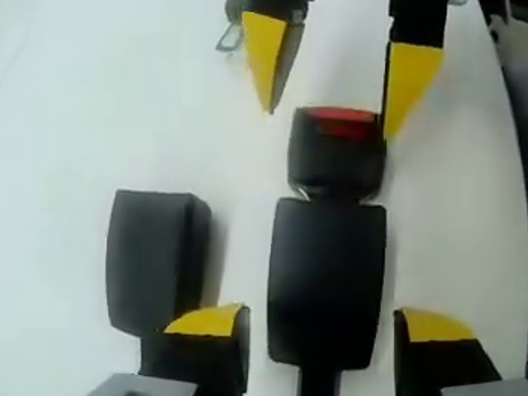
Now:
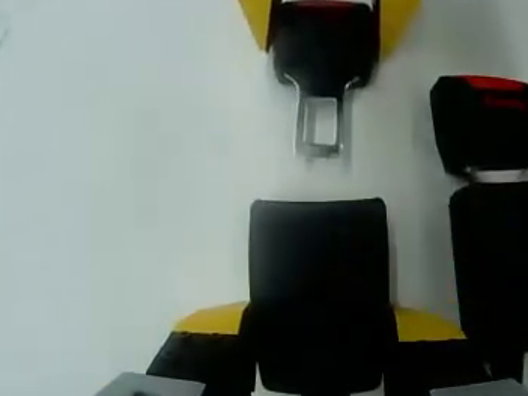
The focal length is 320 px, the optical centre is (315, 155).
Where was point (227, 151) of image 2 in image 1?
[145, 150]
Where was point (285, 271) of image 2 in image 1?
[133, 227]
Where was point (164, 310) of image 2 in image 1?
[79, 252]
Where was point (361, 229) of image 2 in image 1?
[185, 210]
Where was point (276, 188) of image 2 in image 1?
[165, 181]
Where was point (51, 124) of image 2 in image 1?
[48, 113]
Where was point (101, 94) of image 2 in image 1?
[84, 97]
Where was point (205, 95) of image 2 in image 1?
[144, 109]
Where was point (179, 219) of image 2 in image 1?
[104, 191]
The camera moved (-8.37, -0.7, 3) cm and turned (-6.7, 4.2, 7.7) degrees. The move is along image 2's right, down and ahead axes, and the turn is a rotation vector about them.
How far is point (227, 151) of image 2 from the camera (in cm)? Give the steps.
In image 1: (145, 150)
Lens distortion: too large to triangulate
Estimated depth ≈ 14.8 cm
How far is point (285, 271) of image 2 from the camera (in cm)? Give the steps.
In image 1: (133, 227)
Lens distortion: too large to triangulate
Estimated depth ≈ 10.1 cm
